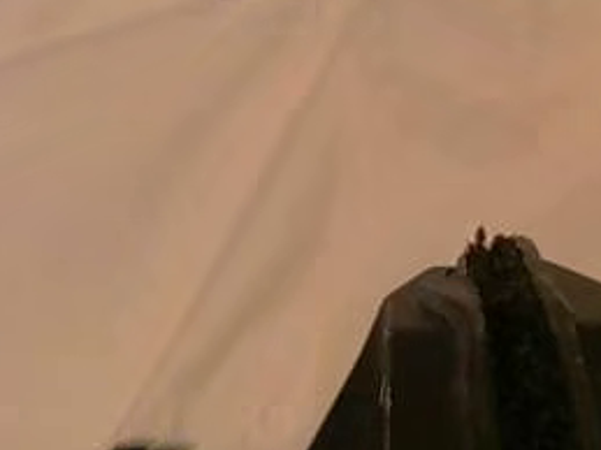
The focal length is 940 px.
Which of the surface at [555, 179] and the surface at [10, 219] is at the front, depth-wise? Tell me briefly. Answer: The surface at [555, 179] sits closer.
Where along the depth axis is the surface at [576, 281], counting from the camera? Report lengths in centimetres. Tell me briefly. Answer: I'd say 8.7 centimeters.
What's the as-the-crow-flies distance from the surface at [395, 446] to the surface at [555, 179]? Report lengths in centimetres. Tell me briefly. Answer: I get 14.1 centimeters.
How far do you reckon the surface at [576, 281] is from the surface at [353, 286]? Report lengths in centimetres. Tell me briefly. Answer: They're about 11.9 centimeters apart.
So how far away from us is the surface at [353, 286] in this picture? Report lengths in centimetres. Tell me briefly. Answer: Looks like 20.4 centimeters.
Could you work out the distance between the surface at [93, 251] and the surface at [105, 365]? Report lengths in centimetres. Tell me briefly. Answer: Roughly 2.9 centimeters.
What's the distance to the surface at [93, 251] from the camera position? Report lengths in centimetres. Tell me briefly. Answer: The surface at [93, 251] sits about 23.0 centimeters away.
